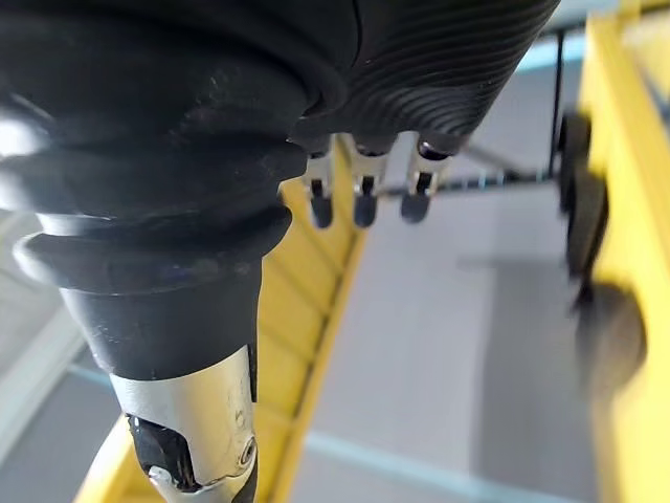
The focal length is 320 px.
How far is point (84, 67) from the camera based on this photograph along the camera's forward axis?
1.69 inches

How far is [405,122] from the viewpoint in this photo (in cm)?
9.1

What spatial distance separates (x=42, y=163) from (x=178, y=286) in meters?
0.028

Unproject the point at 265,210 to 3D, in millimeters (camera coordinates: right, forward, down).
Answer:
(-14, 69, -13)

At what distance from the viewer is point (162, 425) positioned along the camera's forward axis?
0.075 meters

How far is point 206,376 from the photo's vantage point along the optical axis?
7.3cm

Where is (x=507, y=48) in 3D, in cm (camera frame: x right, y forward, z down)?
(3.8, 6.7, -4.6)

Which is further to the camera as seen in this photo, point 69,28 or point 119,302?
point 119,302

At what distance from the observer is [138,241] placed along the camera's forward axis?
0.192 feet

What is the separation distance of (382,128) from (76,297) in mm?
87

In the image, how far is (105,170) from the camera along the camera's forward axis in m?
0.049

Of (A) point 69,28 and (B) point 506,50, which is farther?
(B) point 506,50

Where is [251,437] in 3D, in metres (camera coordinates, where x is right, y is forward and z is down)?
(-0.021, 0.088, 0.047)

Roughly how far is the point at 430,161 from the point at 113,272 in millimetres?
117

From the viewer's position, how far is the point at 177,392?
2.84 inches

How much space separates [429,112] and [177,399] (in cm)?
9.7

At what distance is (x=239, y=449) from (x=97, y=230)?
0.206 feet

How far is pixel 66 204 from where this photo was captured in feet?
0.170

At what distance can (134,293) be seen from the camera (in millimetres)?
60

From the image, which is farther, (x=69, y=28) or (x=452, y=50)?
(x=452, y=50)

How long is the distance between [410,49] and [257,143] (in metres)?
0.038
